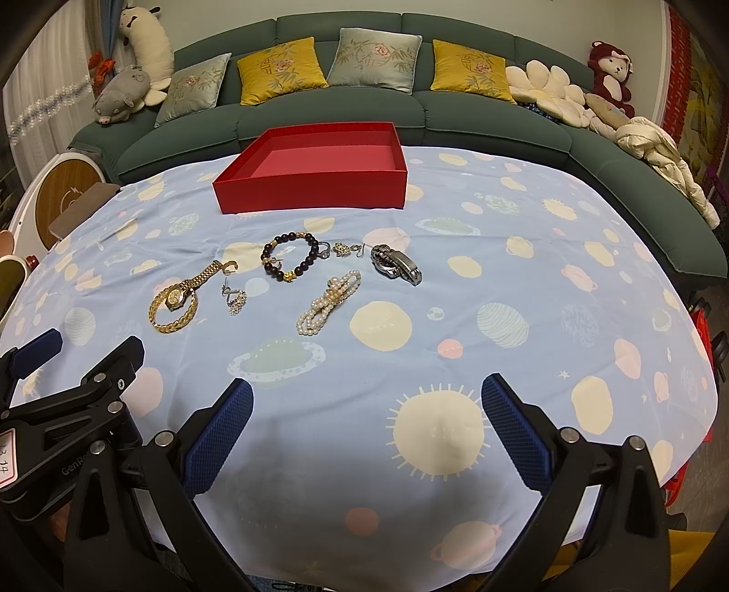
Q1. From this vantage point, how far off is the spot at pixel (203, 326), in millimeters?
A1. 214mm.

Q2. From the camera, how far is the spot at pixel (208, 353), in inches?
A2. 7.8in.

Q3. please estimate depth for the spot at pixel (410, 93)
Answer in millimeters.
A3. 1052mm.

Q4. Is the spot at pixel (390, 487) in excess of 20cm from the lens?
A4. No.

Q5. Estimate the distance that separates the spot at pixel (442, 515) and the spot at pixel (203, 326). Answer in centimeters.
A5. 23.2cm.

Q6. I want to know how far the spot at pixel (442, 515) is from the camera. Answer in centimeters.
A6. 12.3cm.

